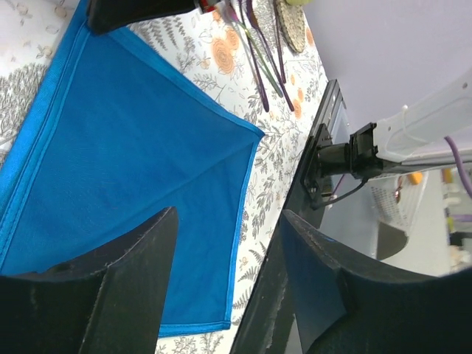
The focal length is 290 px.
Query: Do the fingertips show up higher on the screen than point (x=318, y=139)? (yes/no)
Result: no
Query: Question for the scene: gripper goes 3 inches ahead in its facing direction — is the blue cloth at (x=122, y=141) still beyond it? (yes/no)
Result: yes
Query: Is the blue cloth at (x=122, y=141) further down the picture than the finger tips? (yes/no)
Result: no
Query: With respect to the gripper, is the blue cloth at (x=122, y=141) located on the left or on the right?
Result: left
